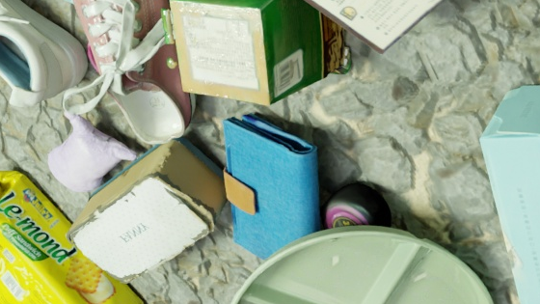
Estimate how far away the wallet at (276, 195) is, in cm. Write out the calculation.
Opposite edges: (255, 114), (264, 259)
Real span ≈ 12.7 cm
Span in pixels = √((264 - 255)² + (259 - 114)²) = 145 px
Focal length ≈ 880 px
Depth = focal length × real span / span in pixels = 880 × 12.7 / 145 = 77.1 cm
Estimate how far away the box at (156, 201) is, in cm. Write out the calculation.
Opposite edges: (91, 261), (216, 164)
Real span ≈ 15.2 cm
Span in pixels = √((216 - 91)² + (261 - 164)²) = 158 px
Depth = focal length × real span / span in pixels = 880 × 15.2 / 158 = 84.7 cm
